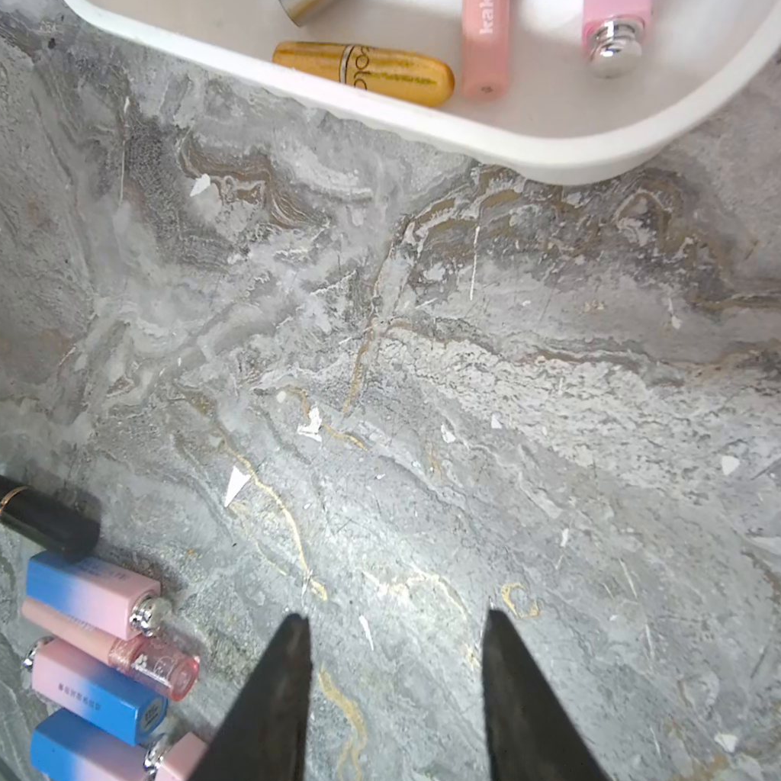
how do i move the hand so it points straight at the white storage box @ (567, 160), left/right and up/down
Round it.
0.04m right and 0.07m up

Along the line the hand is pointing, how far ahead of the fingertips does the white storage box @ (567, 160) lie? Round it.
0.07m

